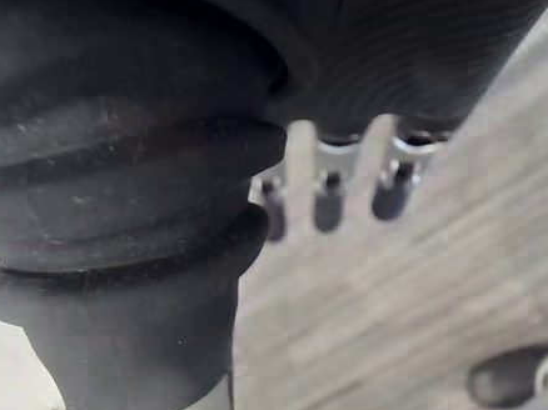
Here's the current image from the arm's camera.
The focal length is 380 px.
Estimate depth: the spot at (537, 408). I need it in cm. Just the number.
17.4

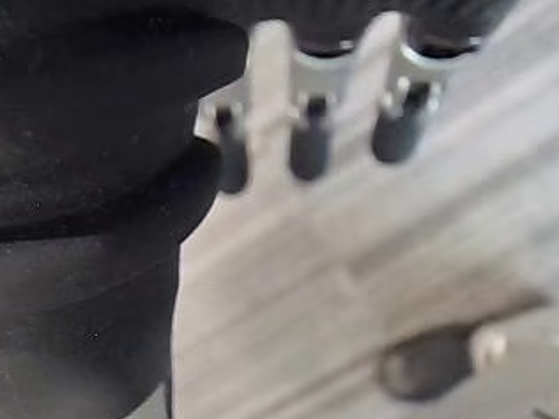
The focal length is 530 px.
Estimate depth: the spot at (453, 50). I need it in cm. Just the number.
12.9

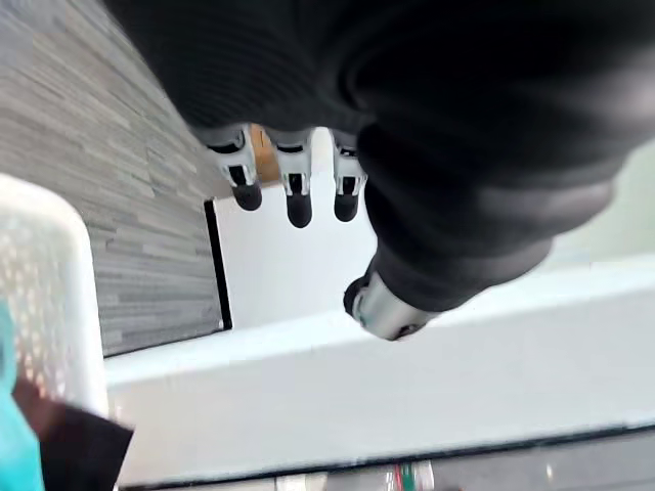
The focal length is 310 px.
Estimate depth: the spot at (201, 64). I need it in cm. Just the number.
6.5

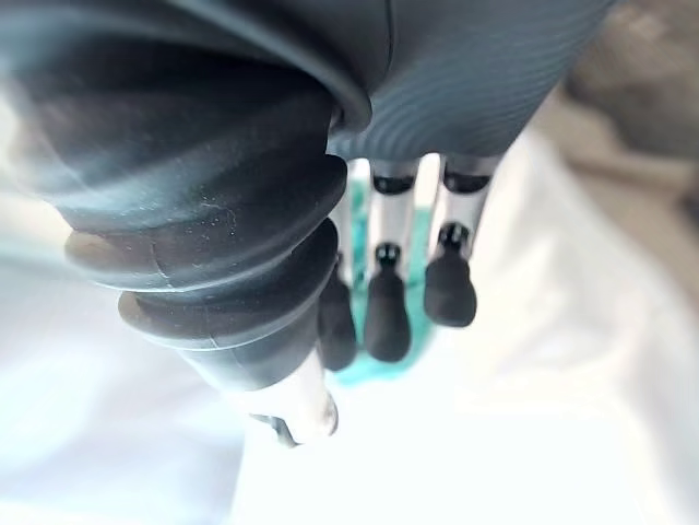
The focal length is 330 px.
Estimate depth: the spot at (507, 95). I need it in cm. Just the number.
7.0

